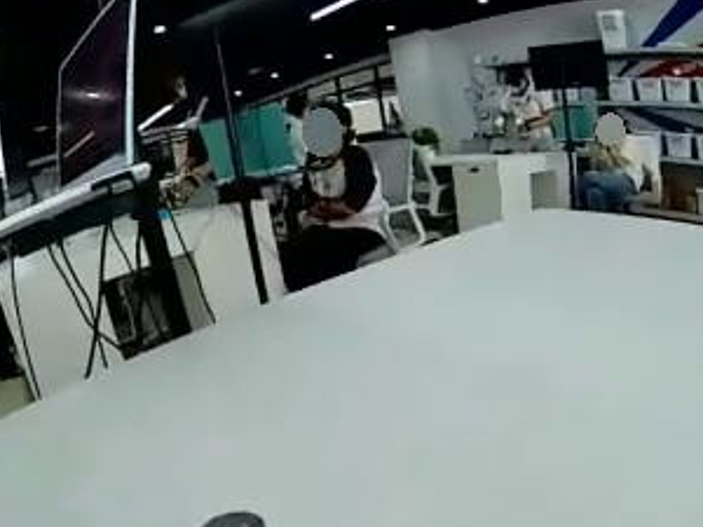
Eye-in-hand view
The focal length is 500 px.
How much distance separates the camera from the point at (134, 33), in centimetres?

Approximately 47.9 cm

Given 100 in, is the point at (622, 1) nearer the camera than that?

No

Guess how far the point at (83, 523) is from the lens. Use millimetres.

Approximately 201 mm

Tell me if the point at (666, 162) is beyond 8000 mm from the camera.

No

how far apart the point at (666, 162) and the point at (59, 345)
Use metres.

Approximately 5.086 m

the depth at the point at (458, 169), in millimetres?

Approximately 3409 mm

